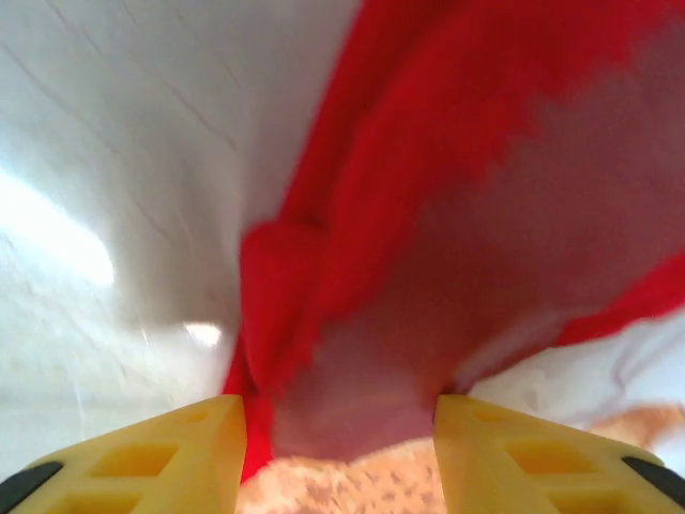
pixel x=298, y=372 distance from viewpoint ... 10.0 centimetres
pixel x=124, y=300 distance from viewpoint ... 9.0 centimetres
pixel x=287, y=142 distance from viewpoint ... 8.2 centimetres
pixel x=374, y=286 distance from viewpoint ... 9.4 centimetres
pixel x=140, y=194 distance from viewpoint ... 7.9 centimetres
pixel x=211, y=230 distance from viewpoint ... 8.7 centimetres
